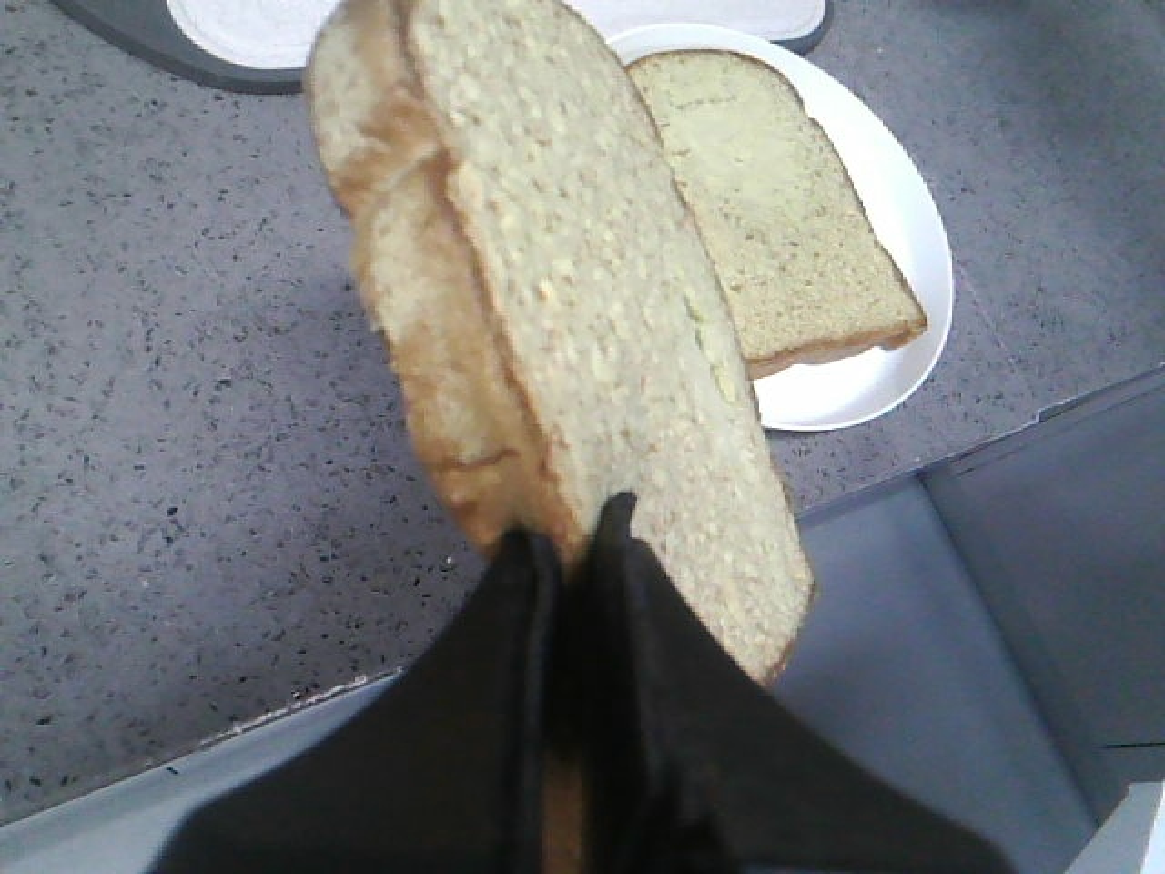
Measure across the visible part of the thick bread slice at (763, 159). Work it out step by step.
True size ~ 13.7 cm
Endpoints: (720, 51), (841, 355)
Size in the image = sqrt((841 - 720)**2 + (355 - 51)**2) = 327 px
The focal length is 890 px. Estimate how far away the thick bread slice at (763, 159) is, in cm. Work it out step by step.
Distance from the camera = focal length * true size / size in the image = 890 * 13.7 / 327 = 37.3 cm
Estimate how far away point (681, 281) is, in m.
0.176
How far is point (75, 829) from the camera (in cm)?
22.1
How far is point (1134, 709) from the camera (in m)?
1.150
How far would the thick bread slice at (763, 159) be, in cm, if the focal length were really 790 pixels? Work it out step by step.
Distance from the camera = focal length * true size / size in the image = 790 * 13.7 / 327 = 33.1 cm
